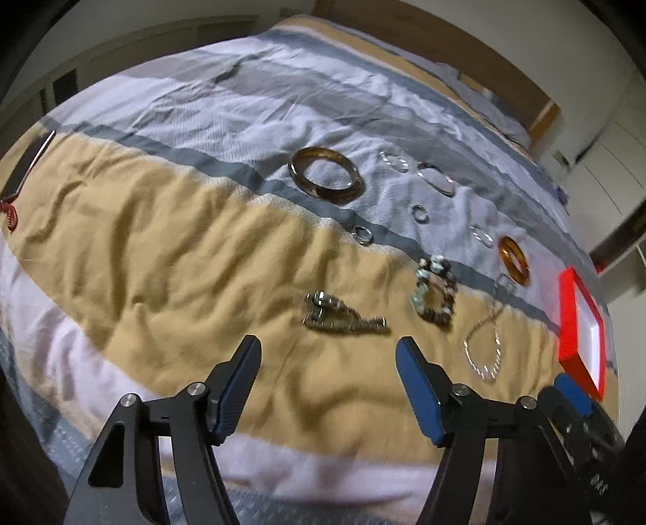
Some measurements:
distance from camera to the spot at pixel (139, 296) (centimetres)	13.6
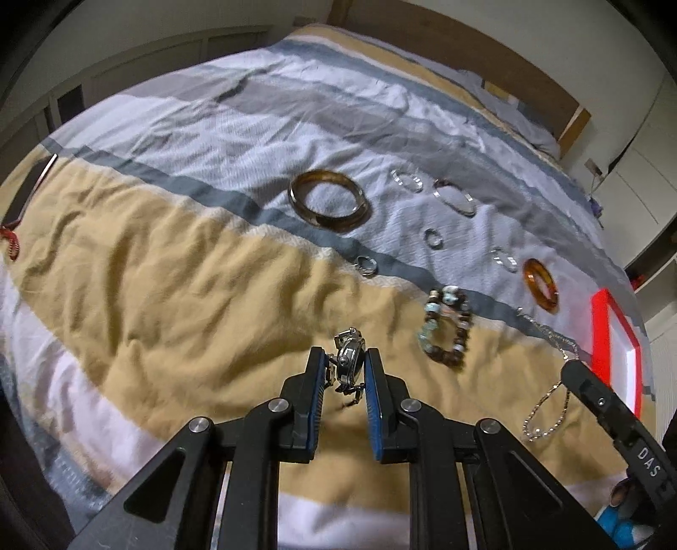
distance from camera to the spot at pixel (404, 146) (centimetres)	35.7
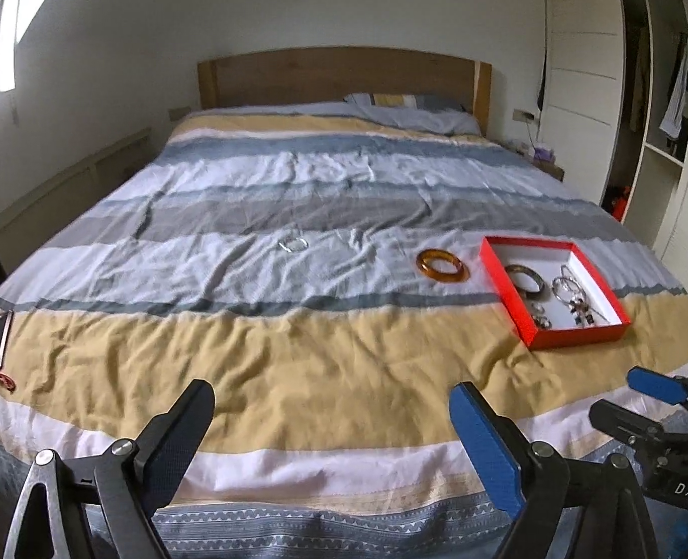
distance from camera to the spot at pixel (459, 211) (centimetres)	61.6
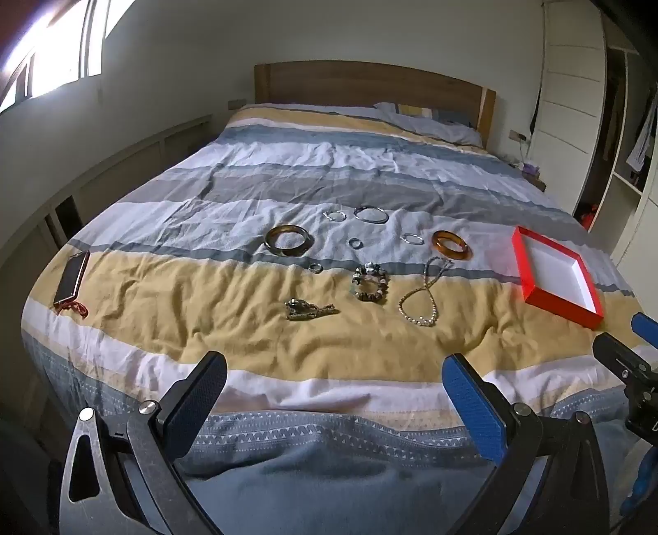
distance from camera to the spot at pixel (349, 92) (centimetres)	146.6
